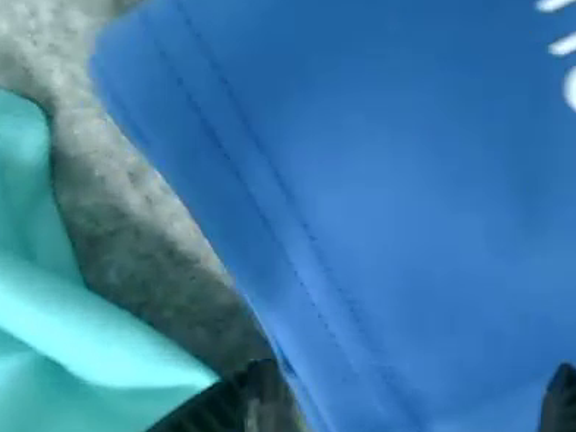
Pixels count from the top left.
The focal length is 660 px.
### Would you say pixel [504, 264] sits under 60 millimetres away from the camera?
No

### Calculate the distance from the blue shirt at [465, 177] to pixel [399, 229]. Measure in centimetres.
Roughly 1.6 centimetres

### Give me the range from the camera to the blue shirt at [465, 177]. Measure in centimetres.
Roughly 12.8 centimetres

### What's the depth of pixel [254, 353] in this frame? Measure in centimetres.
Roughly 15.9 centimetres

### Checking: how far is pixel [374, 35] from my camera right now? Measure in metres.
Roughly 0.120 metres

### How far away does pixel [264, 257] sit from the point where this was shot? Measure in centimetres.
Roughly 13.2 centimetres

